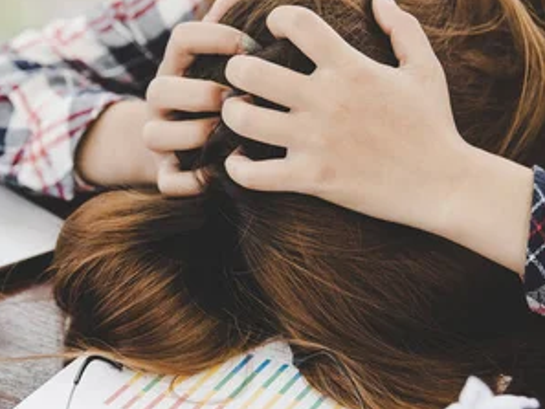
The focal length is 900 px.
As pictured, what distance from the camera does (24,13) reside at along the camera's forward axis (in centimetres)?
323

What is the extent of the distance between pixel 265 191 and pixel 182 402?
0.50ft

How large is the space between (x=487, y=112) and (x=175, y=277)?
0.27 meters

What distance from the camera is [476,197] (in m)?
0.62

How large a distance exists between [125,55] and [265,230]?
18.2 inches

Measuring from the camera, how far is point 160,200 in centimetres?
68

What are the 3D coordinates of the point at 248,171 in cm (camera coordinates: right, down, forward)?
(-2, -2, 60)

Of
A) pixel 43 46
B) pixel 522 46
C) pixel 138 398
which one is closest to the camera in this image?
pixel 138 398

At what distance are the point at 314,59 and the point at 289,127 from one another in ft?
0.16

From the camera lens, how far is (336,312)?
0.61 m

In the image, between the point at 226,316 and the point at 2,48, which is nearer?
the point at 226,316

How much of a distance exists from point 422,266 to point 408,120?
102 millimetres

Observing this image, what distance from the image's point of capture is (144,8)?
3.27 ft

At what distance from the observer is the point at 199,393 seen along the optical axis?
0.58 m

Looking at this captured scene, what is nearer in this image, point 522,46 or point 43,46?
point 522,46

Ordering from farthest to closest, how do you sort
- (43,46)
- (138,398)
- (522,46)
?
(43,46), (522,46), (138,398)

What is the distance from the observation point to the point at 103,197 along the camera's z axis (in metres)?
0.74

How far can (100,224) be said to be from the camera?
693 mm

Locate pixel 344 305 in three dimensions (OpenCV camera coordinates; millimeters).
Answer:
(48, 68, 610)

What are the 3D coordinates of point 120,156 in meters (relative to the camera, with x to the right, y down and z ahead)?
(-0.14, -0.04, 0.83)

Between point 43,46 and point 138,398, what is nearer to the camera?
point 138,398

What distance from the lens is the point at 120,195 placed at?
731mm

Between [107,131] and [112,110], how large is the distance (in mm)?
24
